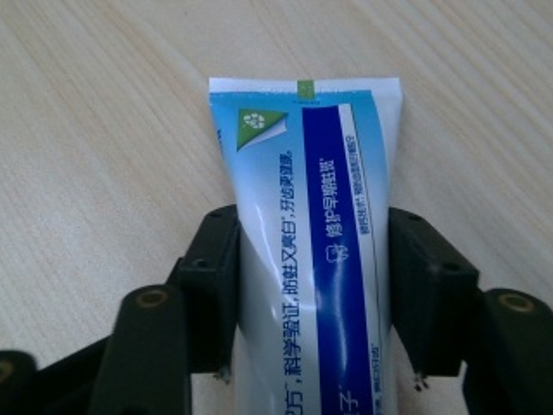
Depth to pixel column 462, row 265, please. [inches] 2.7 in or so.
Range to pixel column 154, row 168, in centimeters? Somewhere near 12.1 cm.
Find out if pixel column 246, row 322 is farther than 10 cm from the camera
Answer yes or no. no
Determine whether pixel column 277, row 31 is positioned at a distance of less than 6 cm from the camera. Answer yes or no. no
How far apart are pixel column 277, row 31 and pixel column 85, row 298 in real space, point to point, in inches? approx 4.3 in
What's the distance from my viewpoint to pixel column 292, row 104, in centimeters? 11.0 cm, roughly.
